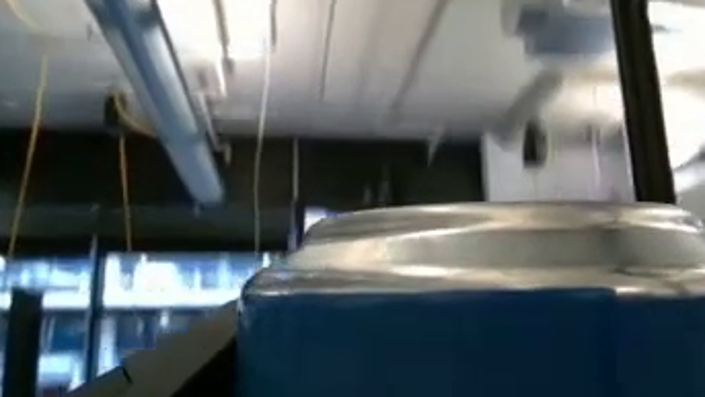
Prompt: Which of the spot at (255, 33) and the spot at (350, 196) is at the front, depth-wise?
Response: spot at (255, 33)

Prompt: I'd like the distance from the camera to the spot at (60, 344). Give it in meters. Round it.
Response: 4.5

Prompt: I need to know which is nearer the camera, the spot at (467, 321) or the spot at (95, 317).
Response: spot at (467, 321)

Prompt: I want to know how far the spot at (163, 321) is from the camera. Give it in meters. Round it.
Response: 4.6

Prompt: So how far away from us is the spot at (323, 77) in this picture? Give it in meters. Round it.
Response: 4.1

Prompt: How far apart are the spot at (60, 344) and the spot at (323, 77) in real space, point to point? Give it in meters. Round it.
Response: 2.4

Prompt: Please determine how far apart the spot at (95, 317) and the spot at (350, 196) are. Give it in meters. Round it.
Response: 1.9

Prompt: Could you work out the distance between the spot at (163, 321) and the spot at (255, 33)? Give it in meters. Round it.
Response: 2.1

